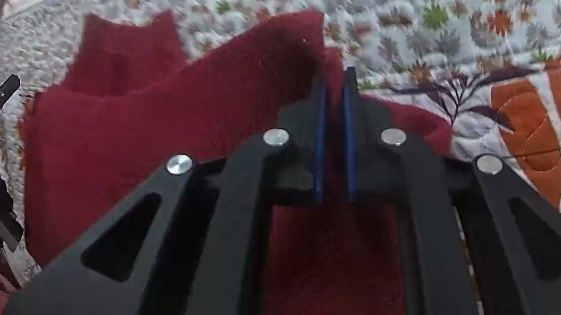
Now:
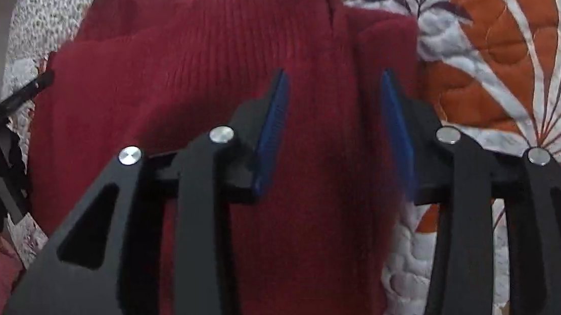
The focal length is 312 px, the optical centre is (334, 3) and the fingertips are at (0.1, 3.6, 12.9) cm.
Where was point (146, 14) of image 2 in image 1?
[139, 73]
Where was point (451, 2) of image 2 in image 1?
[492, 108]
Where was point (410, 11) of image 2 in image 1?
[446, 110]
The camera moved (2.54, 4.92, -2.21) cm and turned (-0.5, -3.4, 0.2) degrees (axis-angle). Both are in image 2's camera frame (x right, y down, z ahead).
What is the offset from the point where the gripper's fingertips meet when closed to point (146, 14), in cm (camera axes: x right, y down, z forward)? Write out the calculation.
Same point in image 1: (139, 73)
Lens distortion: too large to triangulate
Depth ≈ 25.0 cm
Right of the camera ≈ -17.4 cm
Down from the camera ≈ 1.0 cm
From the fingertips = (right, down, depth) - fingertips = (-17.4, 1.0, 25.0) - (0.1, 3.6, 12.9) = (-17.5, -2.6, 12.1) cm
Is that point where the fingertips would close? no
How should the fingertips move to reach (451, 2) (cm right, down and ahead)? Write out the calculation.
Same point in image 1: (492, 108)
Lens distortion: too large to triangulate
Depth ≈ 14.7 cm
Right of the camera ≈ 5.8 cm
Down from the camera ≈ -0.1 cm
From the fingertips = (right, down, depth) - fingertips = (5.8, -0.1, 14.7) - (0.1, 3.6, 12.9) = (5.7, -3.7, 1.8) cm
Is that point where the fingertips would close? no
